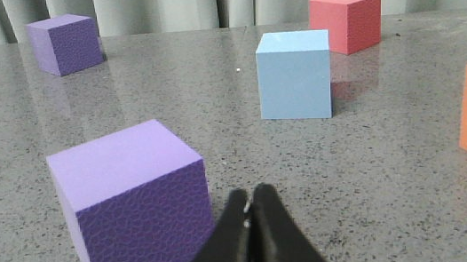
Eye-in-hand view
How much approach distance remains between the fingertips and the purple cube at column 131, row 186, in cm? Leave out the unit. 7.1
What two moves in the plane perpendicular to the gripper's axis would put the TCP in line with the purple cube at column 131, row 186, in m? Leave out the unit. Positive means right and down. -0.055, 0.033
